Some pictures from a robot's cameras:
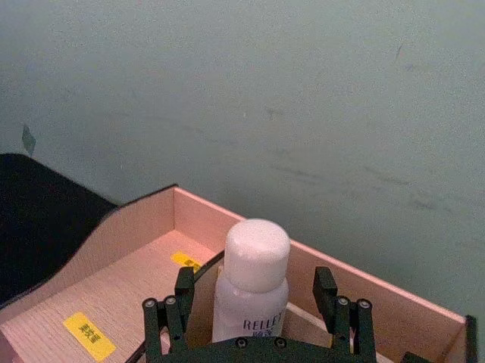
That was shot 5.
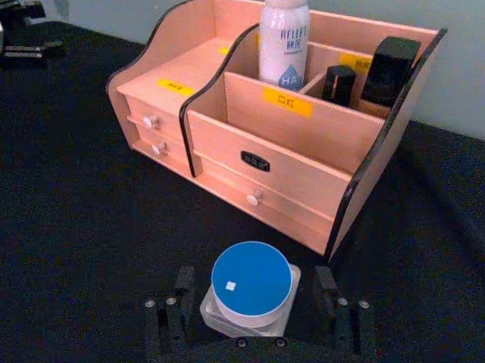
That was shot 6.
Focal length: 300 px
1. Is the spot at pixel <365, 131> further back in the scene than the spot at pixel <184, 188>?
no
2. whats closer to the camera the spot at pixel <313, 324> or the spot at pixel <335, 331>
the spot at pixel <335, 331>
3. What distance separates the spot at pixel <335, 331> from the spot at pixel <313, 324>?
roughly 118 mm
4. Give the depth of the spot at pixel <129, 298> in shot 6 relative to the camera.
roughly 247 mm
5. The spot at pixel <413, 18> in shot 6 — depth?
roughly 342 mm
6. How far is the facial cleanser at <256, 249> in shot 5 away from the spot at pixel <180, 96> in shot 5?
roughly 283 mm
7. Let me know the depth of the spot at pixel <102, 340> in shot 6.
roughly 225 mm
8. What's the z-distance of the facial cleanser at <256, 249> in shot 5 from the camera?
roughly 152 mm
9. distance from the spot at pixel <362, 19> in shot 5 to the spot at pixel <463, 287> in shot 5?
roughly 251 mm
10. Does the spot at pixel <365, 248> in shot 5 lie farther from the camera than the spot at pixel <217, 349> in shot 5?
yes
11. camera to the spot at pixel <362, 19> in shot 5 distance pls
roughly 242 mm
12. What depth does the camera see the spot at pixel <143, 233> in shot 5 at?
roughly 309 mm
